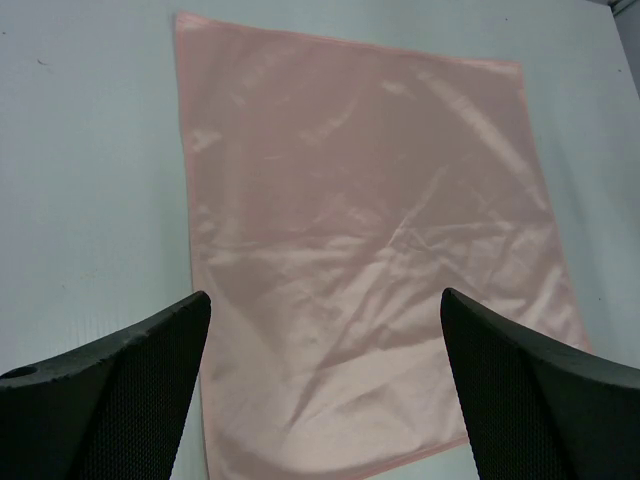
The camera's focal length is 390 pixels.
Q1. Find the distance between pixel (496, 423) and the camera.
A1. 3.9 inches or so.

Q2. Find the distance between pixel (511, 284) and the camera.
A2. 19.4 inches or so.

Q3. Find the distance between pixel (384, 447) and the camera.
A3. 15.3 inches or so.

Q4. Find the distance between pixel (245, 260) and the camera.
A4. 14.8 inches or so.

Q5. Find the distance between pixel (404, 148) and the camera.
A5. 18.8 inches or so.

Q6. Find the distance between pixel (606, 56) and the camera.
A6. 27.1 inches or so.

